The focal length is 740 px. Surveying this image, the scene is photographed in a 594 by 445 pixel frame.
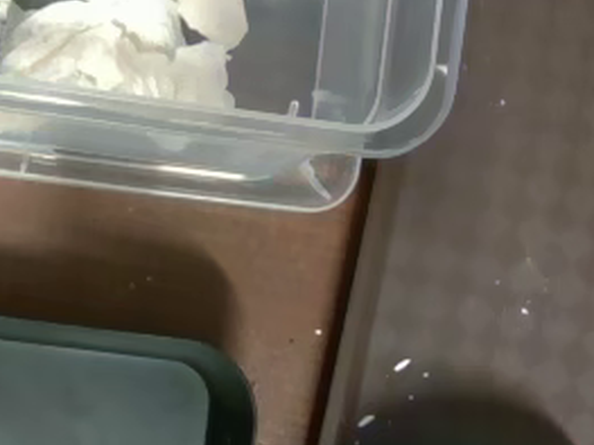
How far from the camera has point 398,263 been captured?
28.6 cm

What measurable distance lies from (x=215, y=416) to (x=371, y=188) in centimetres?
10.4

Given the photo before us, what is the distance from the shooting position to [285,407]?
270mm

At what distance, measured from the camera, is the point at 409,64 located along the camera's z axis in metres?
0.196

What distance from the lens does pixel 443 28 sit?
18.7cm

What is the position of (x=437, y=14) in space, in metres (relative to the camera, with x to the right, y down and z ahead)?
(0.033, -0.050, 0.187)

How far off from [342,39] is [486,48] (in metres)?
0.063

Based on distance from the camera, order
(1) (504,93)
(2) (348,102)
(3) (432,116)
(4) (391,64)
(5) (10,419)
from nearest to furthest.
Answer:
(3) (432,116) → (4) (391,64) → (5) (10,419) → (2) (348,102) → (1) (504,93)

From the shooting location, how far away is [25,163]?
257 millimetres

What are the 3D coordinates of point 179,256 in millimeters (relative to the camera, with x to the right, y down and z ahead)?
(-44, 13, 267)

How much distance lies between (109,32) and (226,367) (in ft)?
0.400

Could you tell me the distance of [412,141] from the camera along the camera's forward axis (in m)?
0.185

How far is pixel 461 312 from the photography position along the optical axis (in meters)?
0.290

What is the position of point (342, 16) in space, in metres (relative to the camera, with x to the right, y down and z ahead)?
(0.016, -0.076, 0.283)

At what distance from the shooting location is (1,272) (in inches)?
9.89

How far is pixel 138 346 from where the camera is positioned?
10.09 inches

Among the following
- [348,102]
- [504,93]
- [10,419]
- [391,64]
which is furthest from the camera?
[504,93]

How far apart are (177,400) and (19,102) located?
0.431ft

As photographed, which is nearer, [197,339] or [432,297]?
[197,339]

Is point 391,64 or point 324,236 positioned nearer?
point 391,64

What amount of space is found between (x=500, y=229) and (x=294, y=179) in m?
0.084

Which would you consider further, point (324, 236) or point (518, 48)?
point (518, 48)

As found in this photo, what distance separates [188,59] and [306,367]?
12.0 centimetres
